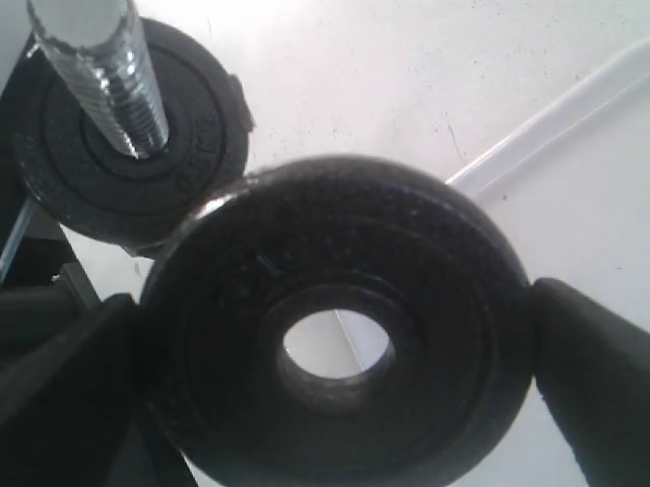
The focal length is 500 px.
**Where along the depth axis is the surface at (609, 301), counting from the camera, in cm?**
26.2 cm

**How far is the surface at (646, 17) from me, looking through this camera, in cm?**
27.6 cm

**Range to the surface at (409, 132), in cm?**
34.6 cm

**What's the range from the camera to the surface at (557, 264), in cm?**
27.9 cm

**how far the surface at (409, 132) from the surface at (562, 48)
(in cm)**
10.3 cm

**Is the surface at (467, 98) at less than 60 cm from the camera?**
Yes

